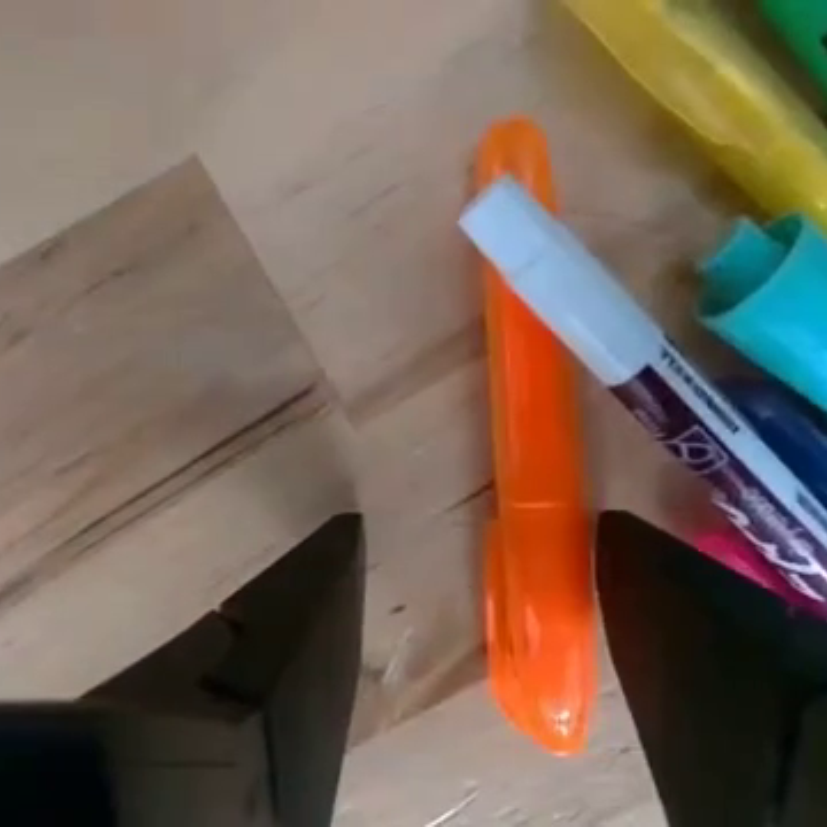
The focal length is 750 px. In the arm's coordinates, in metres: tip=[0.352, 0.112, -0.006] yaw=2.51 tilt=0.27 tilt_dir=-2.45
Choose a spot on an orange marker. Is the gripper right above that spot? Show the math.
Orange marker: pixel (540, 529)
Going straight down, the gripper lands at: (486, 539)
Offset right in the image ≈ 0.007 m
Offset up in the image ≈ 0.003 m
Image right, in the arm's axes = (cos(yaw), sin(yaw)) = (cos(2.51), sin(2.51)) = (-0.807, 0.590)
Image up, in the arm's axes = (-sin(yaw), cos(yaw)) = (-0.590, -0.807)
Move = offset right × image right + offset up × image up = 0.007 × (-0.807, 0.590) + 0.003 × (-0.590, -0.807) = (-0.007, 0.002) m
Goal = tip + move = (0.352, 0.112) + (-0.007, 0.002) = (0.345, 0.114) m
Distance to move = √((-0.007)² + 0.002²) = 0.007 m
Lined up (within 0.02 m)? 0.007 < 0.02, so yes
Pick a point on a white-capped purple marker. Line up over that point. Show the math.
White-capped purple marker: pixel (704, 437)
Going straight down, the gripper lands at: (486, 539)
Offset right in the image ≈ 0.026 m
Offset up in the image ≈ 0.017 m
Image right, in the arm's axes = (cos(yaw), sin(yaw)) = (cos(2.51), sin(2.51)) = (-0.807, 0.590)
Image up, in the arm's axes = (-sin(yaw), cos(yaw)) = (-0.590, -0.807)
Move = offset right × image right + offset up × image up = 0.026 × (-0.807, 0.590) + 0.017 × (-0.590, -0.807) = (-0.031, 0.002) m
Goal = tip + move = (0.352, 0.112) + (-0.031, 0.002) = (0.321, 0.114) m
Distance to move = √((-0.031)² + 0.002²) = 0.031 m
Lined up before moving (within 0.02 m)? 0.031 ≥ 0.02, so no
